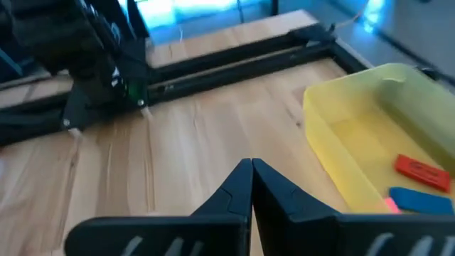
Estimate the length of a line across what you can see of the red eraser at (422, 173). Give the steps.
Actual span: about 2.2 cm
Opposite edges: (419, 182), (426, 163)
Span in the image = sqrt((426 - 419)^2 + (182 - 163)^2) = 20 px
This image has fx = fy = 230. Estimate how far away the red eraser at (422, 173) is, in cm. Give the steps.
Depth = focal length * actual span / span in the image = 230 * 2.2 / 20 = 25.3 cm
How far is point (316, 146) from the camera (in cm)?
26.9
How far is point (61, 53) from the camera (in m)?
0.26
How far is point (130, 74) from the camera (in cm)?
35.6
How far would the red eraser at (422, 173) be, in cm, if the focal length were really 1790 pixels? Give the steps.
Depth = focal length * actual span / span in the image = 1790 * 2.2 / 20 = 196.9 cm
